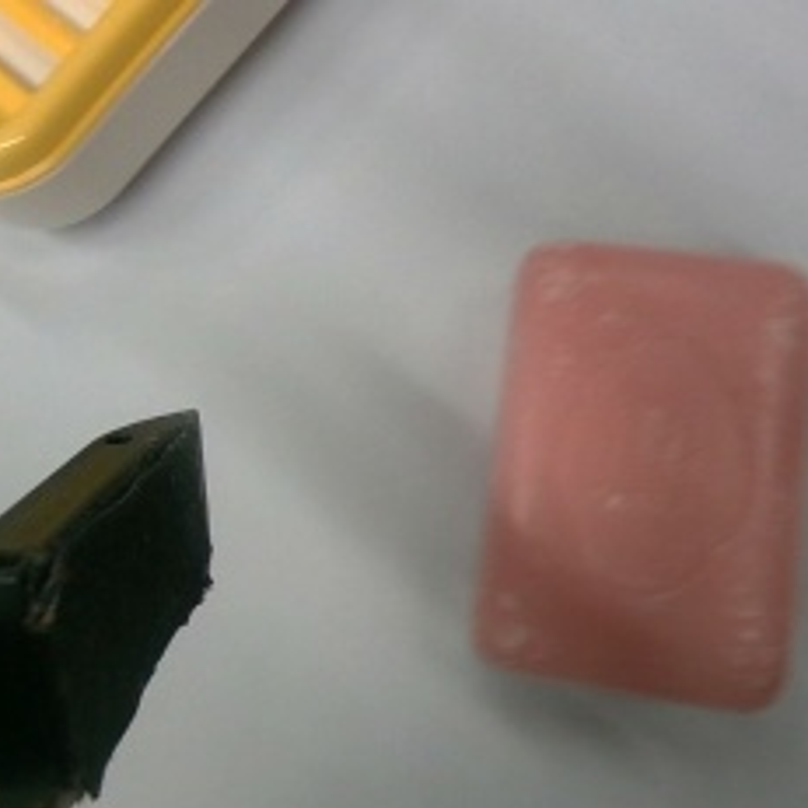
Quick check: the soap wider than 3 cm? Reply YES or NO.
YES
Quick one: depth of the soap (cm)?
I'd say 12.6 cm.
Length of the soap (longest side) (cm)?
About 7.5 cm, I think.
